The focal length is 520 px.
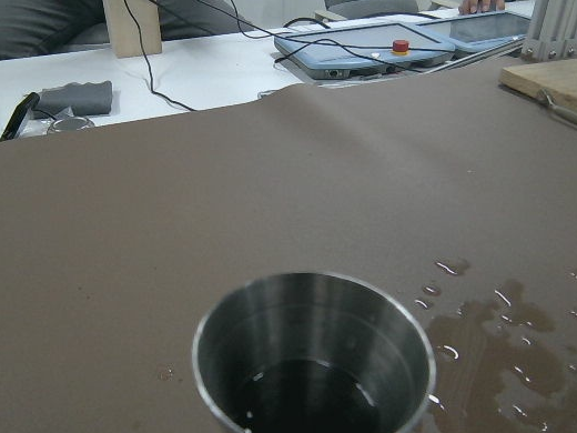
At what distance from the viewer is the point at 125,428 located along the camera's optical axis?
0.709 ft

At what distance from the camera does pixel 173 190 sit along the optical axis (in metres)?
0.38

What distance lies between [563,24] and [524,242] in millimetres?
424

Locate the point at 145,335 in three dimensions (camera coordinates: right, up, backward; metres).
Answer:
(-0.073, -0.061, -0.260)

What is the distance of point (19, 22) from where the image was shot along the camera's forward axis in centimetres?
110.6

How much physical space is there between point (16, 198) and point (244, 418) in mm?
314

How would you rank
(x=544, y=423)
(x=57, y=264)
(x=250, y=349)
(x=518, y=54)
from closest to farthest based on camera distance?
(x=250, y=349) → (x=544, y=423) → (x=57, y=264) → (x=518, y=54)

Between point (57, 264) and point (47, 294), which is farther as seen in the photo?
point (57, 264)

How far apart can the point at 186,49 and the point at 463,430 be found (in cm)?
100.5

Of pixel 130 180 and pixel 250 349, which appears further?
pixel 130 180

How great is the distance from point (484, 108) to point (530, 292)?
0.28 metres

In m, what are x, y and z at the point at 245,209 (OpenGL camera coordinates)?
(-0.030, 0.005, -0.360)

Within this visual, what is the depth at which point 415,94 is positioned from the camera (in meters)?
0.55

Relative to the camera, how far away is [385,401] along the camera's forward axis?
0.390ft

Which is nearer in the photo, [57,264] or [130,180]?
[57,264]

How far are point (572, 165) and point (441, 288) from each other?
20.5 centimetres

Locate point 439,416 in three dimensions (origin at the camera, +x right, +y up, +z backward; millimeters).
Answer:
(65, -86, -226)

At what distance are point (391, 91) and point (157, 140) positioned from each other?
0.26 meters

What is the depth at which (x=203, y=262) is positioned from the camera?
31.0 cm

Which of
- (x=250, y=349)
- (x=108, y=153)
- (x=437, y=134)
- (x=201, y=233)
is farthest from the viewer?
(x=437, y=134)

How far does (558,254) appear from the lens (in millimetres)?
323

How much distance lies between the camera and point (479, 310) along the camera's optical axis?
11.09 inches

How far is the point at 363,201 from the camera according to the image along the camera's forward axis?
1.219 ft
